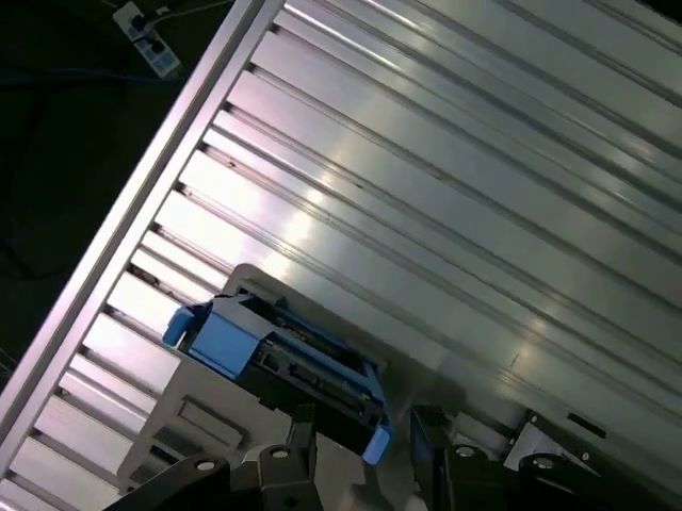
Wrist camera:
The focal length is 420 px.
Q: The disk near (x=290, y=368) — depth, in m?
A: About 0.199 m.
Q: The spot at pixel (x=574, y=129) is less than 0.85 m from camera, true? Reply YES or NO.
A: YES.
